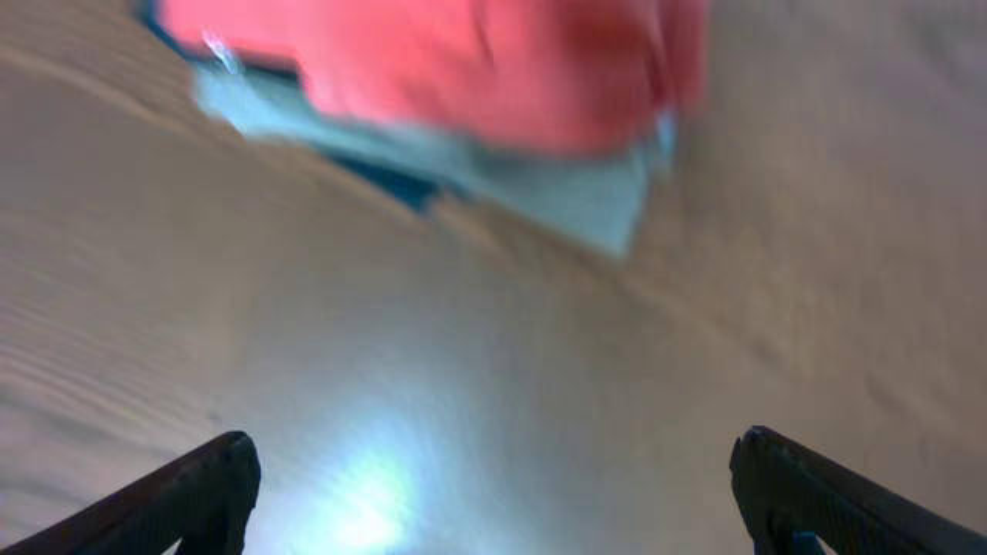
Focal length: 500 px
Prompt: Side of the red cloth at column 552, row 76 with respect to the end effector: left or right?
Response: Right, as far as I can tell.

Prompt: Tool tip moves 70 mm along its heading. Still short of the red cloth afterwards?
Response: yep

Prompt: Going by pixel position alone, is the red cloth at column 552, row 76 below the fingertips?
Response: Nope.

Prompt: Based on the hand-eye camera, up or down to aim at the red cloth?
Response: Move the hand up.

